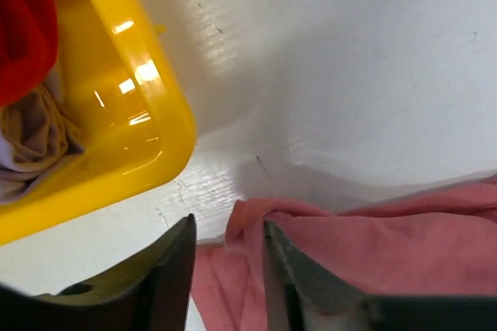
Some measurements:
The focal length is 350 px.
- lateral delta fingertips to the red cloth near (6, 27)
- Left 6.3 centimetres
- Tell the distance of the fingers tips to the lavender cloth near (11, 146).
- 8.8 centimetres
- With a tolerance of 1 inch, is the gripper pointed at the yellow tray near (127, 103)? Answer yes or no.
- No
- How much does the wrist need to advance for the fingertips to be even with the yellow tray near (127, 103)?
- 5.9 centimetres
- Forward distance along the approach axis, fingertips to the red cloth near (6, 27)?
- 1.8 centimetres
